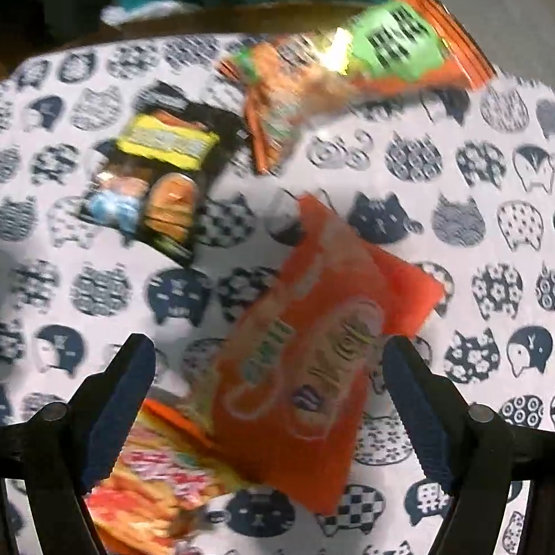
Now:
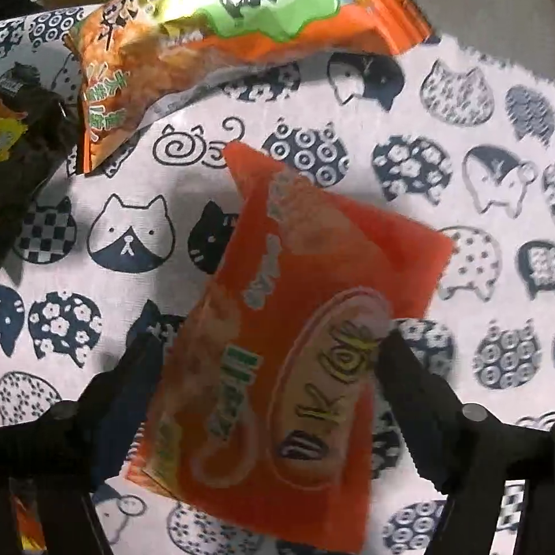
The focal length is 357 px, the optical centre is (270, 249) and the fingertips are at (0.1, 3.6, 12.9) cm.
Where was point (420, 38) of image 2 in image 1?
[487, 76]
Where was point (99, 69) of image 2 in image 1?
[286, 94]
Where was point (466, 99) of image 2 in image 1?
[510, 112]
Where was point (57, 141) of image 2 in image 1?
[232, 148]
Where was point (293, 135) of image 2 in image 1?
[405, 143]
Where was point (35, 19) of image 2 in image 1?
[169, 44]
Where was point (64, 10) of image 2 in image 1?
[195, 38]
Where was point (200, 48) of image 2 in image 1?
[358, 84]
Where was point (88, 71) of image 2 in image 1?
[272, 95]
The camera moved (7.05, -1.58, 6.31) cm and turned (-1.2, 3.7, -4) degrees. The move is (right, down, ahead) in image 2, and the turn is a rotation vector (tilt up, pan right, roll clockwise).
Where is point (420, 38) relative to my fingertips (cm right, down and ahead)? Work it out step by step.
In image 1: (487, 76)
Lens distortion: too large to triangulate
Depth ≈ 11.4 cm
Right of the camera ≈ 5.9 cm
Down from the camera ≈ -8.3 cm
From the fingertips = (right, down, depth) - fingertips = (5.9, -8.3, 11.4) - (0.1, 3.6, 12.9) = (5.8, -11.9, -1.5) cm
Between the fingers? no
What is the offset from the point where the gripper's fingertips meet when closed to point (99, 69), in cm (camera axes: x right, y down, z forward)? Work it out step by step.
In image 1: (286, 94)
Lens distortion: too large to triangulate
Depth ≈ 11.7 cm
Right of the camera ≈ -6.8 cm
Down from the camera ≈ -7.2 cm
From the fingertips = (right, down, depth) - fingertips = (-6.8, -7.2, 11.7) - (0.1, 3.6, 12.9) = (-6.9, -10.8, -1.2) cm
Between the fingers? no
